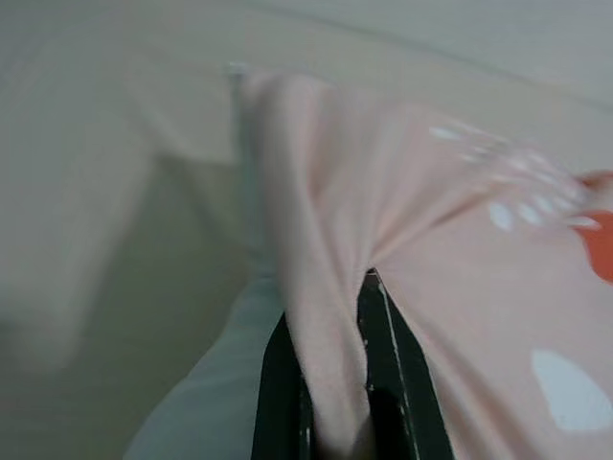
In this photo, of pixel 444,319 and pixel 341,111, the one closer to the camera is pixel 444,319.
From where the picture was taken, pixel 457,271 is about 0.123 meters away.
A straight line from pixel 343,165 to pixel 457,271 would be 0.050 meters long.
